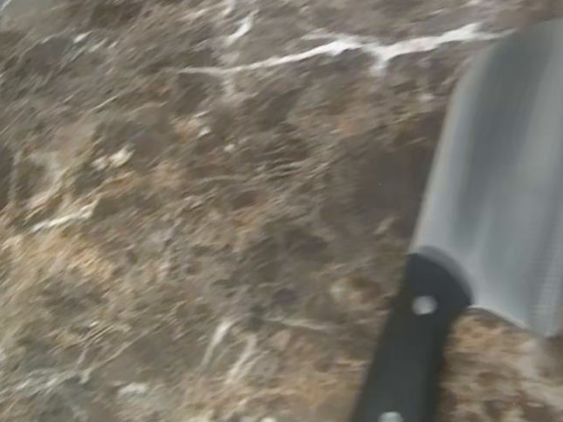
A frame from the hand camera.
Estimate depth: the knife located at (466,294). Answer: 245 mm
Which is more close to camera, the spot at pixel (436,419) or the spot at pixel (292,62)? Answer: the spot at pixel (436,419)
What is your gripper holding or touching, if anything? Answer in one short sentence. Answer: My gripper's fingers aren't in view, so I can't tell whether it is holding or touching anything.
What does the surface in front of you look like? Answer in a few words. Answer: Brown marble-patterned surface with white veins
The knife located at (466,294) from the spot at pixel (292,62), distance? Answer: 143 mm
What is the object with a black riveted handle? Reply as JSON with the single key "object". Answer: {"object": "knife"}
